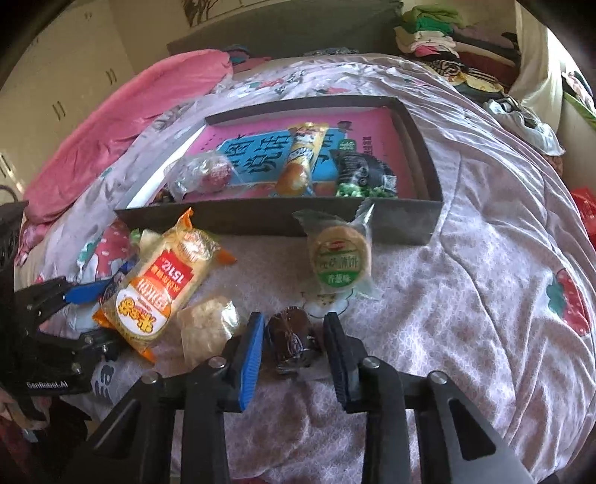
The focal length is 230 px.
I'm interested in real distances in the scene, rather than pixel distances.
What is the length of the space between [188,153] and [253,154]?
124 mm

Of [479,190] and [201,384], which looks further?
[479,190]

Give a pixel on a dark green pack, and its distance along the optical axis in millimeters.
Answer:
[359,174], 136 millimeters

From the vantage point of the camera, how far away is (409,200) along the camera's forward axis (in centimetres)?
11.2

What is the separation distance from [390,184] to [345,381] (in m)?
0.12

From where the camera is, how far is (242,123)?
0.30 m

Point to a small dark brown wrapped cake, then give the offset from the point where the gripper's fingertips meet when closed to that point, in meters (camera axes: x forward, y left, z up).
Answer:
(292, 341), offset (-0.029, 0.002, -0.001)

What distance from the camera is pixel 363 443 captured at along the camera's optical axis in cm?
7.9

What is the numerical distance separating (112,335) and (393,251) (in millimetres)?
202

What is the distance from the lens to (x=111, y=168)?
0.36 metres

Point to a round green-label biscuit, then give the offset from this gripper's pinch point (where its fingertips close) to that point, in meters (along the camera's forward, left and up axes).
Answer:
(341, 256), offset (-0.011, -0.023, 0.038)

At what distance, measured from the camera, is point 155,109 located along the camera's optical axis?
529 mm

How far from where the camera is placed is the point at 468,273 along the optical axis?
0.378 ft

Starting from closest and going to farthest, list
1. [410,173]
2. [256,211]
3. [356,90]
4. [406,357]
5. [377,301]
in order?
[406,357]
[377,301]
[256,211]
[410,173]
[356,90]

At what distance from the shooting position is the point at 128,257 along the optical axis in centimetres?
18.3

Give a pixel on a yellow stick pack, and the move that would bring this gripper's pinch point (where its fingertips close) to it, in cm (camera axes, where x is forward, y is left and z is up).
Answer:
(301, 156), offset (2.9, -0.4, 11.4)

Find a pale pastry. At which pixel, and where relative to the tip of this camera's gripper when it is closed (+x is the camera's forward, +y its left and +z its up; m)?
[207,328], offset (-0.020, 0.047, 0.001)

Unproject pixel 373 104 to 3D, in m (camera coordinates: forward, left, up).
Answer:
(0.241, -0.104, 0.209)

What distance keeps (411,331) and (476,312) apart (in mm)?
47

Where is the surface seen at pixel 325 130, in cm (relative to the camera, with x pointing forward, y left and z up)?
(18.9, -2.7, 12.2)

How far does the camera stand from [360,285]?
117mm

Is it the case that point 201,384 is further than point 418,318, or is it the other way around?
point 418,318

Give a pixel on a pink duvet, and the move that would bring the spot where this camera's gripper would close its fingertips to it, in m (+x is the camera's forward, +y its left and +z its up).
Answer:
(123,126), offset (0.334, 0.535, 0.453)
